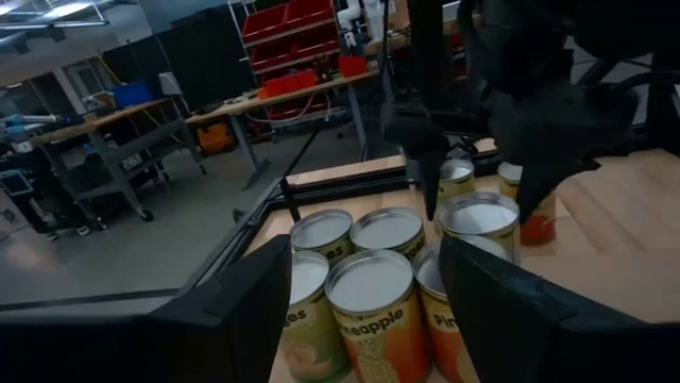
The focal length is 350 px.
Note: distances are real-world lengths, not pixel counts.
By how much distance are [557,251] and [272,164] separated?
3.586m

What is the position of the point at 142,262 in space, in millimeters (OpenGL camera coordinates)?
(-1518, -511, -2598)

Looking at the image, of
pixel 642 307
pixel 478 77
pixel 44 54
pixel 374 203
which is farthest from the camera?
pixel 44 54

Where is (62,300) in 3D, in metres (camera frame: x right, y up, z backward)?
(-1.978, -0.744, -2.401)

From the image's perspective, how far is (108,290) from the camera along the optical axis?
7.719 ft

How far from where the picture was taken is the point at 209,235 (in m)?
2.705

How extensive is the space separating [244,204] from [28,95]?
12.507ft

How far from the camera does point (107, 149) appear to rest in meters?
3.299

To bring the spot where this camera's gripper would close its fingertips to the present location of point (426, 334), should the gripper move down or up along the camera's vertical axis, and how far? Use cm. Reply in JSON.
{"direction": "down", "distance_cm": 8.8}

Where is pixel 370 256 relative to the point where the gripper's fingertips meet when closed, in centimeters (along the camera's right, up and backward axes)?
(1.2, -3.1, -16.8)

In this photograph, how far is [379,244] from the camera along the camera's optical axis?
292mm

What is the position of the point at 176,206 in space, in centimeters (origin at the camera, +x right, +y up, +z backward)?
(-167.0, -12.1, -345.7)

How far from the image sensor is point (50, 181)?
3.339 m

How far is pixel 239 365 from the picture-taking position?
0.208 feet

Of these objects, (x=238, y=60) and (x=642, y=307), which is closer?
(x=642, y=307)

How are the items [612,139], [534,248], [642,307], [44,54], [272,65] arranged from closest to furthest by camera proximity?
[612,139]
[642,307]
[534,248]
[272,65]
[44,54]

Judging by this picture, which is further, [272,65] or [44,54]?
[44,54]

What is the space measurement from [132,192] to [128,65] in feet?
6.339

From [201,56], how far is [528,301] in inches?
167.93

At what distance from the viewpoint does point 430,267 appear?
252 mm

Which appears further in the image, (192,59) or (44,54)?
(44,54)

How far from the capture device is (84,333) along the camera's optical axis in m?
0.033

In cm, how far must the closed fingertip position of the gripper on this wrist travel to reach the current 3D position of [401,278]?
14.7

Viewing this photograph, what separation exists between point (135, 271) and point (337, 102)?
240.1 cm

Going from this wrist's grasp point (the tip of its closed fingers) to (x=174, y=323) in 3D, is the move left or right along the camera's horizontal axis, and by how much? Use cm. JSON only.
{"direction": "left", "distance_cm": 3.1}

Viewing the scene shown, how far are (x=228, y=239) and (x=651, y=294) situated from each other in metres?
0.594

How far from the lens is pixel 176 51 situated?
12.222 feet
